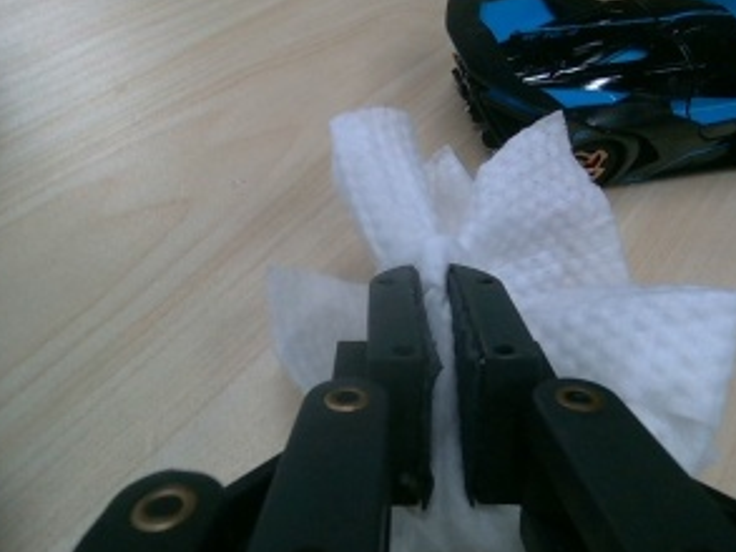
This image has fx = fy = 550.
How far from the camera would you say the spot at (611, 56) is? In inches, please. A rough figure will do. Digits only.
6
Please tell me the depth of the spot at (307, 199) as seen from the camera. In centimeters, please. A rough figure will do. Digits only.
15
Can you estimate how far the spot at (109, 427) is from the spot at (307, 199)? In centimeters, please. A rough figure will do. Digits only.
8
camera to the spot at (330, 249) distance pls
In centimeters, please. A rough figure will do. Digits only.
15
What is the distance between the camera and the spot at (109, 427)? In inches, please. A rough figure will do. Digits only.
5
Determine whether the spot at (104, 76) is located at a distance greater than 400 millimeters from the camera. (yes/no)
no
